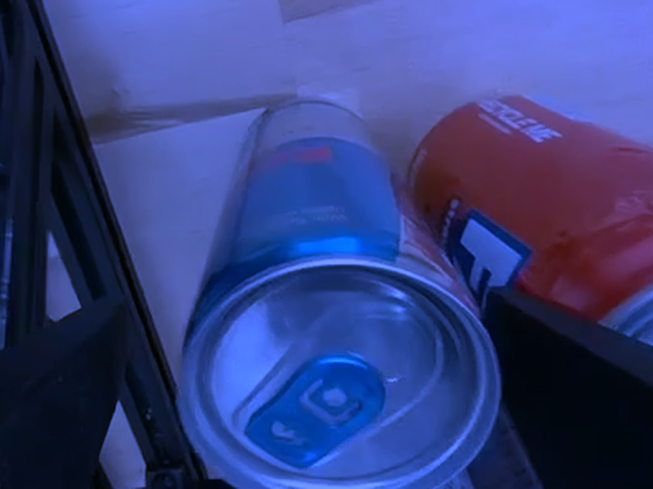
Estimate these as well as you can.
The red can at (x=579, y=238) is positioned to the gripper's right.
